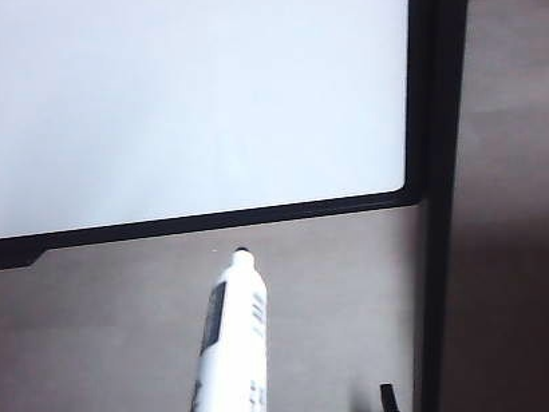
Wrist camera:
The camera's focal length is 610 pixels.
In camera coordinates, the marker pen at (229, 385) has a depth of 0.4ft.
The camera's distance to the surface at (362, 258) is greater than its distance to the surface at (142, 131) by 3.4ft.
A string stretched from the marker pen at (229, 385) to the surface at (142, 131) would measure 1.3ft.
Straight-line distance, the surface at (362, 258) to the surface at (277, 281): 0.7ft.
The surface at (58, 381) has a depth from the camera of 4.3ft.
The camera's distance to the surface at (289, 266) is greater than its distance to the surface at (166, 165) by 3.4ft.
